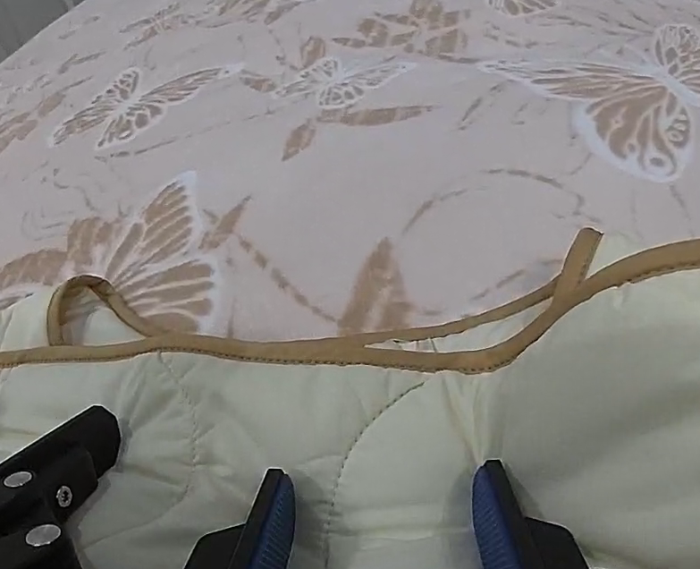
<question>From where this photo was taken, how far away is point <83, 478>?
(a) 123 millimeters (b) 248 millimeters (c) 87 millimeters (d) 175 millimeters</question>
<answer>a</answer>
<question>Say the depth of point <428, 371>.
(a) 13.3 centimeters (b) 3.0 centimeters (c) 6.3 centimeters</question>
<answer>a</answer>
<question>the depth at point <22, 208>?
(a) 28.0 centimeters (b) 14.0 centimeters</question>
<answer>a</answer>
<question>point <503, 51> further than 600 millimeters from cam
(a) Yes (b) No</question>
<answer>b</answer>
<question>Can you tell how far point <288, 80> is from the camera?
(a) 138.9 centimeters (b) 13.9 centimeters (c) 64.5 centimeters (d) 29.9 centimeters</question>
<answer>d</answer>
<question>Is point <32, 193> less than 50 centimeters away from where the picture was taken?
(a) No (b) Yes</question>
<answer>b</answer>
